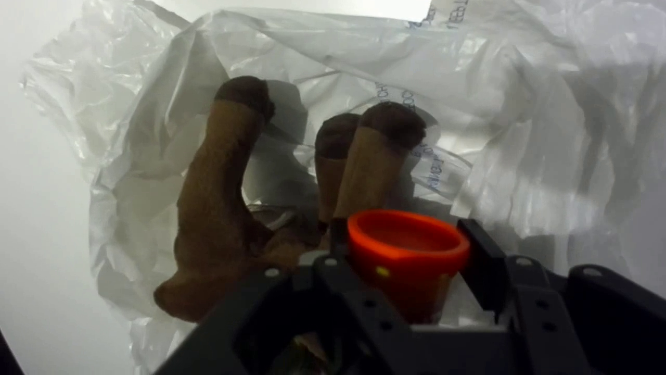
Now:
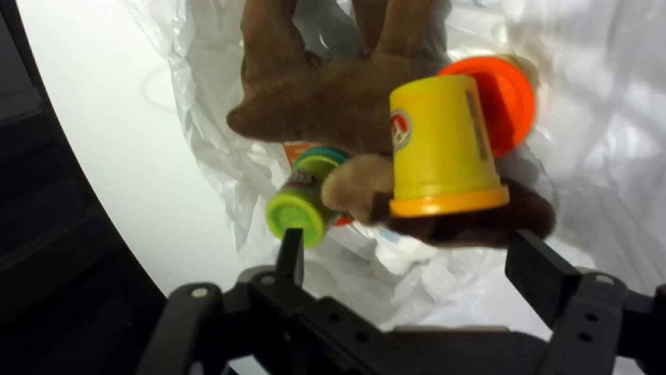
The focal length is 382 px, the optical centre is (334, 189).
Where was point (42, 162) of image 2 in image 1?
out of view
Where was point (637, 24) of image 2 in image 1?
[531, 208]
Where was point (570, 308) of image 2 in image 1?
on the gripper
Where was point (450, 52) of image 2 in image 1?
hidden
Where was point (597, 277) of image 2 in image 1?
on the gripper
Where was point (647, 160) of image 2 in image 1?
hidden
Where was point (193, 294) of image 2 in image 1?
on the gripper
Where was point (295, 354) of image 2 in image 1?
on the gripper
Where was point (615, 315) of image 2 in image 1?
on the gripper
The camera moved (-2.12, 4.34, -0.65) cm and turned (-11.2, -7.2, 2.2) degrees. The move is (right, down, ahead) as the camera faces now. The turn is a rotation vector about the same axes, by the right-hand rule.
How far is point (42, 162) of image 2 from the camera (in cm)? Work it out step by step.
Same point in image 1: out of view, so can't triangulate
Depth ≈ 179.7 cm
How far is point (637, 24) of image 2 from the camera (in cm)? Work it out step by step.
Same point in image 1: (531, 208)
Lens distortion: small
Without the rotation = (531, 208) rotated by (11.2, 7.2, -2.2) degrees = (598, 122)
Parallax in y = 122 - 24 = 98 px
Pixels from centre = 122 - 189 = -67 px
Depth = (focal length × move down - pixels from centre × move ahead) / parallax = (382 × 4.34 - (-67) × (-0.65)) / 98 = (1657.88 - 43.55) / 98 = 1614.33 / 98 = 16.5 cm
